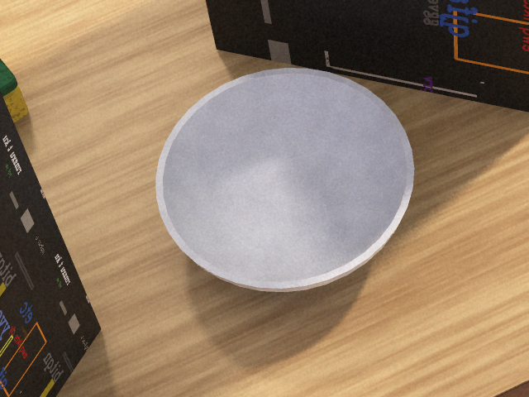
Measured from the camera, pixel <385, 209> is seventy centimetres away.
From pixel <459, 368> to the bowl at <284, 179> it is eleven centimetres.
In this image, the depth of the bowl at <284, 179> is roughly seventy-two centimetres.
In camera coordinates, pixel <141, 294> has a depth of seventy centimetres.
